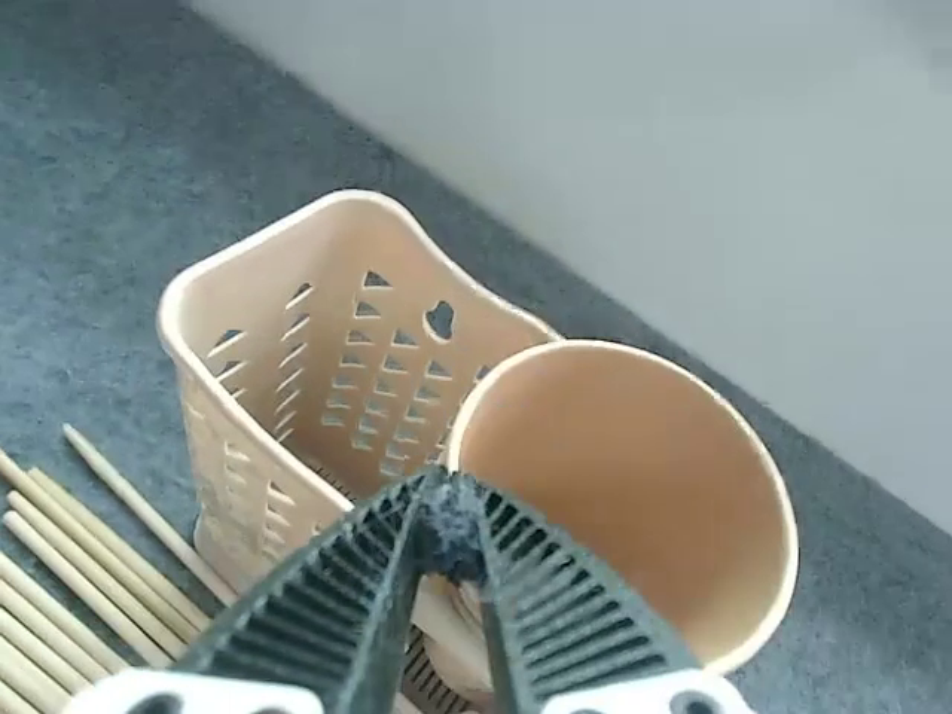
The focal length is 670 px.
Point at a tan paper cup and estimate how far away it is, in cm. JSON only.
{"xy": [600, 432], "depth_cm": 17.6}
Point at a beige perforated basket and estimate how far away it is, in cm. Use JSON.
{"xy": [329, 342], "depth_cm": 23.7}
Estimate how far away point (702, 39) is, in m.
0.309
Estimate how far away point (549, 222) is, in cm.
41.7
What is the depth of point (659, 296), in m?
0.410
